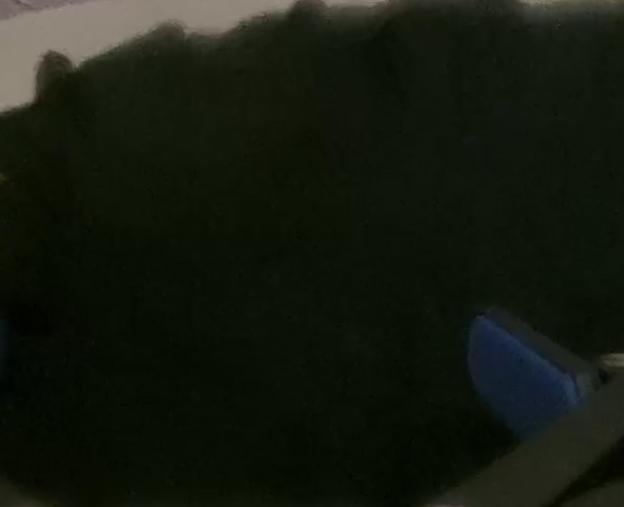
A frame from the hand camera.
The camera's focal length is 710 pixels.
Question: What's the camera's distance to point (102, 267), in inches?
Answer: About 12.2 in.

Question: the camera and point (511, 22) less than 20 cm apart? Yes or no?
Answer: No.

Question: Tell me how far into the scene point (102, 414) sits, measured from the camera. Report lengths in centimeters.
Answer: About 24.7 cm.

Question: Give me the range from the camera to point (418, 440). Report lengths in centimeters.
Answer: About 21.6 cm.

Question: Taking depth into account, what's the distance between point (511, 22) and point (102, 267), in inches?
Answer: About 11.4 in.

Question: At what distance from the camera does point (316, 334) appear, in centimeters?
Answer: About 26.0 cm.

